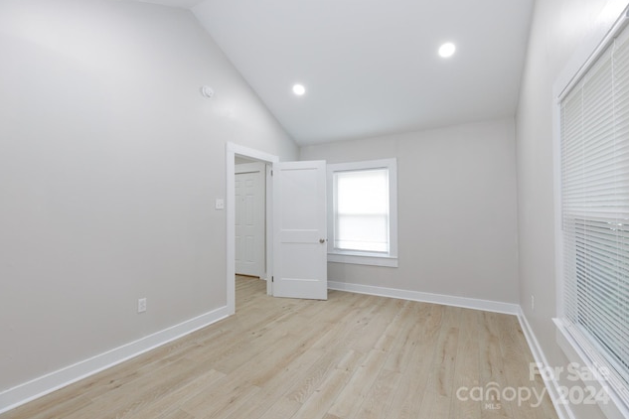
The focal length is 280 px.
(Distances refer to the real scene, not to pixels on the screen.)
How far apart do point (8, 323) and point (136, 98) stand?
1.86m

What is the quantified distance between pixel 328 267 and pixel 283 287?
0.84m

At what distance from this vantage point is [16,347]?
1.76 metres

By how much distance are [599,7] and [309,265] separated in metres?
3.44

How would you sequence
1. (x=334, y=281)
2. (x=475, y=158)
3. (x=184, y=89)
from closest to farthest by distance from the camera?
(x=184, y=89) < (x=475, y=158) < (x=334, y=281)

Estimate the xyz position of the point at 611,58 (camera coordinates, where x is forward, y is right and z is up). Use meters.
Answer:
(1.03, 1.10, 0.56)

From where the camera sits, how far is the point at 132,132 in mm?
2392

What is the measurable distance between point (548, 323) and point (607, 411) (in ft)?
3.45

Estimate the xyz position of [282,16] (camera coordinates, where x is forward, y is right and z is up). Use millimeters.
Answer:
(2748, -318, 1924)

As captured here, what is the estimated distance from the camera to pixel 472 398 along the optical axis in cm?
180

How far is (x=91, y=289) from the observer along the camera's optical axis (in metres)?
2.12

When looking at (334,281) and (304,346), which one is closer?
(304,346)

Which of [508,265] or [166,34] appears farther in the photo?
[508,265]

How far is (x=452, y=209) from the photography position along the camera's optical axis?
3619mm

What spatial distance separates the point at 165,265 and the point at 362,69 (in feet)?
9.58

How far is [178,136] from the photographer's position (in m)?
2.76

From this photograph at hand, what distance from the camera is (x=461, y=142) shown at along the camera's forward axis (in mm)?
3575

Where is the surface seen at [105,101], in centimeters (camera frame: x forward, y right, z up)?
(222, -168, 87)

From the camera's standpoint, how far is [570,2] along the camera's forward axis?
140 centimetres

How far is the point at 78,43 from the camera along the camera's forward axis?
2058mm

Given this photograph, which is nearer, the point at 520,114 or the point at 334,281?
the point at 520,114

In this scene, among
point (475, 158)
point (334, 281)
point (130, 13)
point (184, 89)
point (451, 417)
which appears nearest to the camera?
point (451, 417)

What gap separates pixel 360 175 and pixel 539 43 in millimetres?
2545
